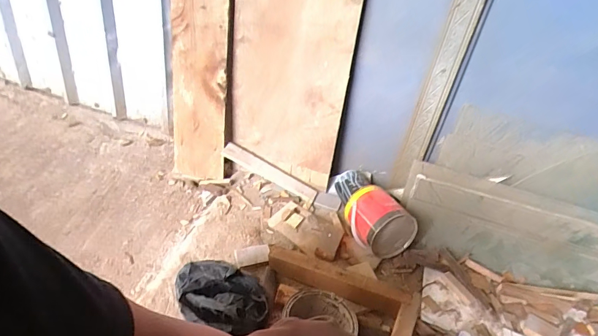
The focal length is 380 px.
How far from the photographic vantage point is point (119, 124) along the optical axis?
157.2 cm

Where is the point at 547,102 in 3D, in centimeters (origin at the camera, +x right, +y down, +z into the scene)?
(69.5, -18.4, 105.9)

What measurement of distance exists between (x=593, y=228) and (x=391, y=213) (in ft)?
1.98

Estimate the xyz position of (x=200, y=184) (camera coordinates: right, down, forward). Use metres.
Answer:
(-0.344, 0.059, 1.315)

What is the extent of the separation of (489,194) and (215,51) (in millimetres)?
932

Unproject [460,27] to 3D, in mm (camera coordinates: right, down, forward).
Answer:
(431, -374, 1010)

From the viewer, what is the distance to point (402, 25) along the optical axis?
1.08 m

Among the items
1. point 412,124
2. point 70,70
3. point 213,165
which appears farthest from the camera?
point 70,70

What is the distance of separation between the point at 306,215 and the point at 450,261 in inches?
17.54

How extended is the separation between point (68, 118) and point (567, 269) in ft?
6.11

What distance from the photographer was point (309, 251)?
1.07 meters

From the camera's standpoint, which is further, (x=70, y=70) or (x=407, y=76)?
(x=70, y=70)

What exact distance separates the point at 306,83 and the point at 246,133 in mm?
267

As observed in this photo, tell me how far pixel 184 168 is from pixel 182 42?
1.386ft

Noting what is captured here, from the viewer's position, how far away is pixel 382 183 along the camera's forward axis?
1.30 metres

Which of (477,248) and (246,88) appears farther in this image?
(246,88)

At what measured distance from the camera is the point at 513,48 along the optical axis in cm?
102.5

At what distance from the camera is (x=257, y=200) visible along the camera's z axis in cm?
126.2

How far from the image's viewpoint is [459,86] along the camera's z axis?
43.01 inches

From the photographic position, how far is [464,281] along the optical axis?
1066 millimetres

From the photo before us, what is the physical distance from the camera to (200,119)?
49.14 inches

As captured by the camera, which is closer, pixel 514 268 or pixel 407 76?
pixel 514 268

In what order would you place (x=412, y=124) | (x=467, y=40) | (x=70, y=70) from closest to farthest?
(x=467, y=40) → (x=412, y=124) → (x=70, y=70)
